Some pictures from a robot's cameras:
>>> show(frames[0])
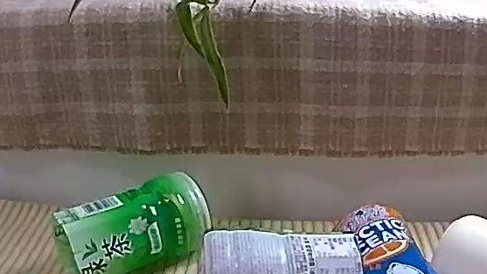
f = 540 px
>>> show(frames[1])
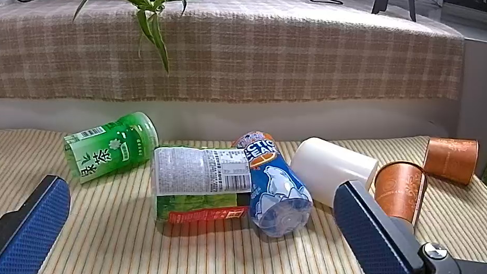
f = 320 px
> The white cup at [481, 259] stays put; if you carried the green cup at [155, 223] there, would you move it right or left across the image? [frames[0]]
Right
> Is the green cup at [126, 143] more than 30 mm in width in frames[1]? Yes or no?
Yes
